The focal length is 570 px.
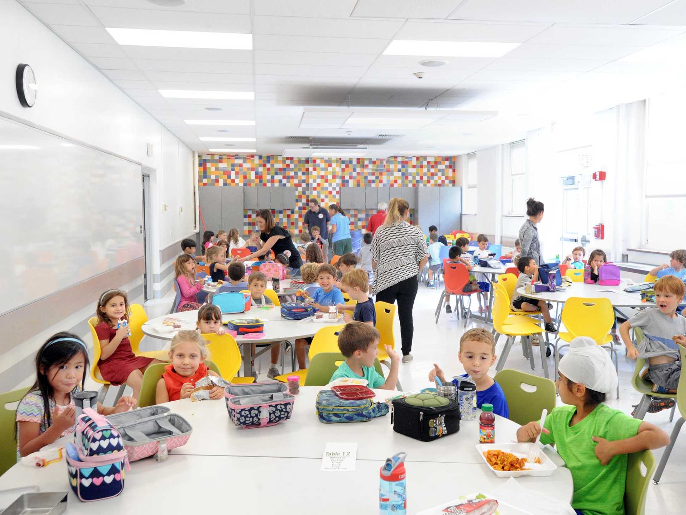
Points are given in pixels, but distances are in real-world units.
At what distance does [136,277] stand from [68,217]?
9.45 feet

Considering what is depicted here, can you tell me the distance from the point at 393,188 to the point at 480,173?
2.27 m

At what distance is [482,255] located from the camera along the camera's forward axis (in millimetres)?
8478

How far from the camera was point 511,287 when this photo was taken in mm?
5710

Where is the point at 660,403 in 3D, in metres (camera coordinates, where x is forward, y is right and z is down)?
(3.37, 1.90, 0.88)

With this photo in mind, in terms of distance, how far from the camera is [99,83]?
18.2 feet

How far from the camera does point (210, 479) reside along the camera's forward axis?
1.63 meters

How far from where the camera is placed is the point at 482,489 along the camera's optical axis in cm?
157

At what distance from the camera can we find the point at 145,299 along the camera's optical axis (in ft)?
27.3

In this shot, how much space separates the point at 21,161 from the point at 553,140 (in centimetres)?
813

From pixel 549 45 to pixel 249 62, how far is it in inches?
103

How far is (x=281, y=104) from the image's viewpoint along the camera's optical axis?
7.31m

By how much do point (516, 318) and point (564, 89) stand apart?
3.00m

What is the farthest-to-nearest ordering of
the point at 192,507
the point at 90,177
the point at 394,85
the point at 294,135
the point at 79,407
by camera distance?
the point at 294,135
the point at 394,85
the point at 90,177
the point at 79,407
the point at 192,507

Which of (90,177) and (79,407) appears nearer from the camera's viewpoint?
(79,407)

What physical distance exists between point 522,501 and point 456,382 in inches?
29.0

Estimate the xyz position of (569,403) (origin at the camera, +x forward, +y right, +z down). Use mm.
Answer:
(1913, 768, 497)

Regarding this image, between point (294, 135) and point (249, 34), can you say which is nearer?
point (249, 34)

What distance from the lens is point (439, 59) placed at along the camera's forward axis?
5113 mm

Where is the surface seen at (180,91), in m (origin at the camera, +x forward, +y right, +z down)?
(6.55, -1.87, -1.91)

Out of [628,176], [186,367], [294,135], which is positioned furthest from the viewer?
[294,135]

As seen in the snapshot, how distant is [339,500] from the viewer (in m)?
1.51

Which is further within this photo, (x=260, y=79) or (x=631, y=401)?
(x=260, y=79)
